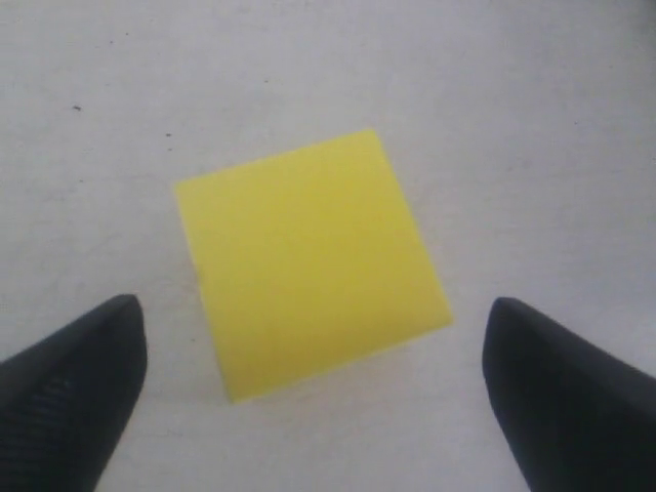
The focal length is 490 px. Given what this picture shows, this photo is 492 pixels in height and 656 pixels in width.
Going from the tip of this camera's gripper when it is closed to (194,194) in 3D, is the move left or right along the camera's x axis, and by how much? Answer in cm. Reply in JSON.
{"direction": "left", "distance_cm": 3.5}

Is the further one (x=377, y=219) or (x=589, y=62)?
(x=589, y=62)

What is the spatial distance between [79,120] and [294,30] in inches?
4.12

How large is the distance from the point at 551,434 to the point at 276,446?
104 mm

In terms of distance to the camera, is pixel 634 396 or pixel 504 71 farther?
pixel 504 71

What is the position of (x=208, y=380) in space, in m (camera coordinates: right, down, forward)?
(-0.040, 0.056, 0.177)

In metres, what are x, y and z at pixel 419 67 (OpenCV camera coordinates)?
(0.046, -0.073, 0.230)

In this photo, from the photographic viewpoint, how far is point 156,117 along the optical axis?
21.5 cm

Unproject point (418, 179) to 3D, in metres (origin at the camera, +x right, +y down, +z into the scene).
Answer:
(0.041, -0.019, 0.209)

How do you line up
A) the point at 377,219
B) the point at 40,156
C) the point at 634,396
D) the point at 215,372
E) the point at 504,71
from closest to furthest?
the point at 634,396 < the point at 377,219 < the point at 215,372 < the point at 40,156 < the point at 504,71

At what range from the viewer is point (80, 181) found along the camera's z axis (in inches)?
7.98

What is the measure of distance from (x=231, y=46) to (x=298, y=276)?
144 mm

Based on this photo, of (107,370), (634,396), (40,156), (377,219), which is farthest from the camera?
(40,156)

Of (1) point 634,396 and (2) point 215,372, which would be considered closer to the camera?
(1) point 634,396

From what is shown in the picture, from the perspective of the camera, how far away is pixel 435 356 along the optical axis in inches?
7.24

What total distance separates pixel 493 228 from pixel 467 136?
0.141 ft

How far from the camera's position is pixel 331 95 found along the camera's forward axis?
22.3 cm

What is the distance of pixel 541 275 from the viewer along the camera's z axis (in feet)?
0.65

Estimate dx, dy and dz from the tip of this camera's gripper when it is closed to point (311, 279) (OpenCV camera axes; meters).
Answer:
(-0.002, -0.014, 0.007)

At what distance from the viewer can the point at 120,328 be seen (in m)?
0.10

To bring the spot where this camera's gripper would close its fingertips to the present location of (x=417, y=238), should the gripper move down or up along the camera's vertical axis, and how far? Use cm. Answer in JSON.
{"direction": "up", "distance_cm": 2.4}

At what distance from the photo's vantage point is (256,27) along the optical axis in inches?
9.23

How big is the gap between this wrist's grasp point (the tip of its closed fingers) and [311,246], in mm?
25

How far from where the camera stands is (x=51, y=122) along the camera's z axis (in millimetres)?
212

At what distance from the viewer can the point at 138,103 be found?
21.7 centimetres

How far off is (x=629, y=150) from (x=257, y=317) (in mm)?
186

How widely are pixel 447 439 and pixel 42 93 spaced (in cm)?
21.5
